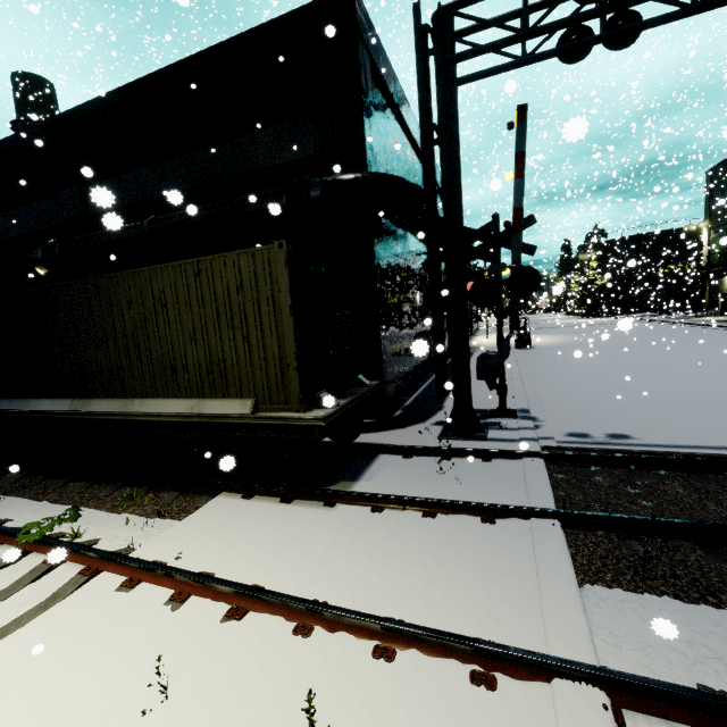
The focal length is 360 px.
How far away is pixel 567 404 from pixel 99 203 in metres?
12.0

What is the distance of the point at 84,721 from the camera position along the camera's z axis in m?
2.75

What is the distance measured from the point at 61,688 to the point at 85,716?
0.45m

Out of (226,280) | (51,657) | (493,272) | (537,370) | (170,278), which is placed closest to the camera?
(51,657)

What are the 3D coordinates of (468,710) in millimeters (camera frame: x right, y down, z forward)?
(755, 2493, 2611)

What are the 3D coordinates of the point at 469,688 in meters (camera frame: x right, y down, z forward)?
(0.81, 2.47, 2.76)

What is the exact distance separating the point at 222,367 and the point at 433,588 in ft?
15.0

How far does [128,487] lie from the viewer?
7.15 metres

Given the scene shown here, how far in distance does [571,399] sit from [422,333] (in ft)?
21.6

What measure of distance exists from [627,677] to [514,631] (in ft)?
2.76

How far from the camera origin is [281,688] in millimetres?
2879

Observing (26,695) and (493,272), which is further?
(493,272)

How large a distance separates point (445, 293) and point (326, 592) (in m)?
5.29

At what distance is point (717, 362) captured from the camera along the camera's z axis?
1551cm

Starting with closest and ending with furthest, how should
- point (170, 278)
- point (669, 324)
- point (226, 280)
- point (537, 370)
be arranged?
point (226, 280)
point (170, 278)
point (537, 370)
point (669, 324)

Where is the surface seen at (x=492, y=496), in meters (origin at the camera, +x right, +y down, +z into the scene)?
(1.97, 2.04, 5.55)

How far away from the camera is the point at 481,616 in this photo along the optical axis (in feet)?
11.2

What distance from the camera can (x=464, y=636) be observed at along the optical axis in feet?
9.91

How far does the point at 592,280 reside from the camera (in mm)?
57625

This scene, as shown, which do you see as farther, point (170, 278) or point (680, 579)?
point (170, 278)

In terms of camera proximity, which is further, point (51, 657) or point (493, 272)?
point (493, 272)

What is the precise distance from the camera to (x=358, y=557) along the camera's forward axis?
4.39 m

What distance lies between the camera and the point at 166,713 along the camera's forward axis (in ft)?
9.05
